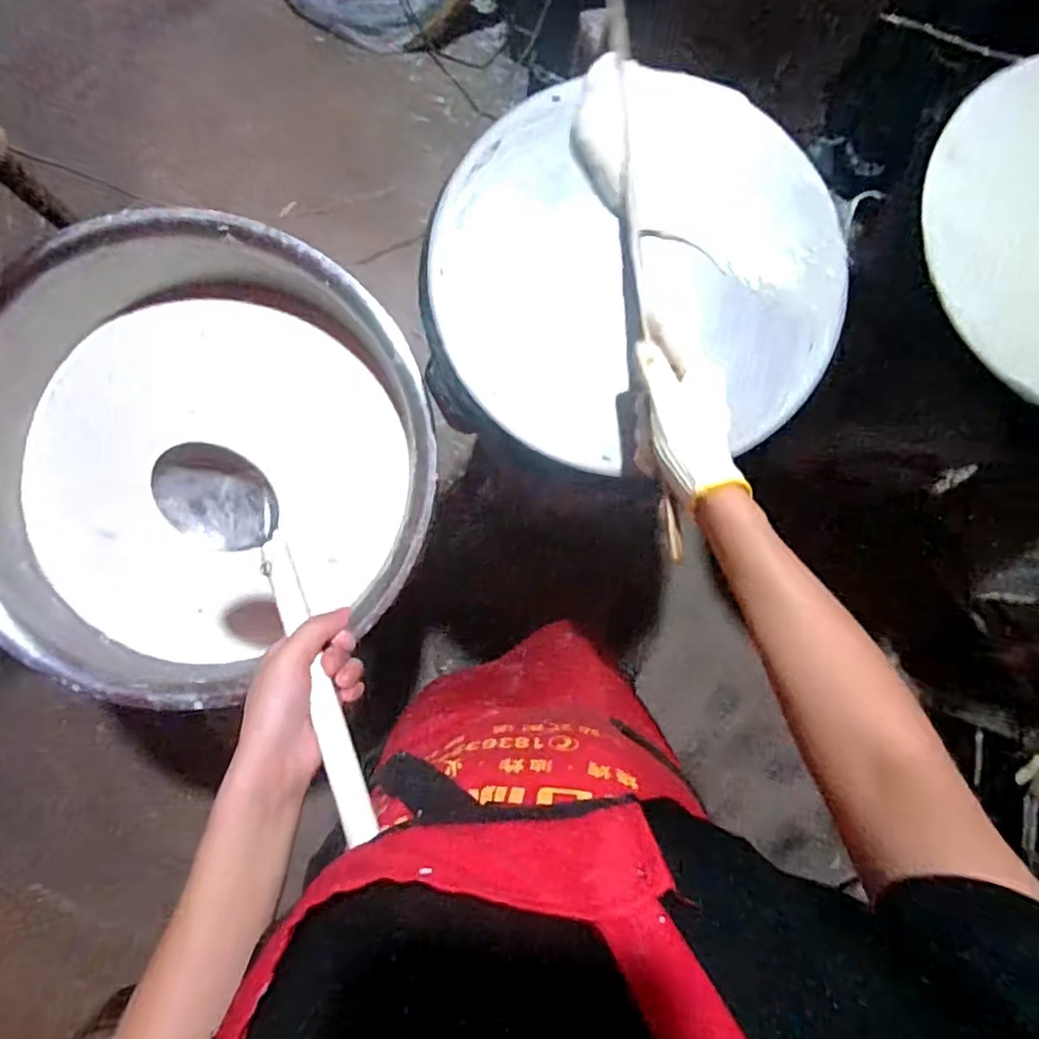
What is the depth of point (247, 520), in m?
0.410
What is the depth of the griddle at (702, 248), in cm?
55.9
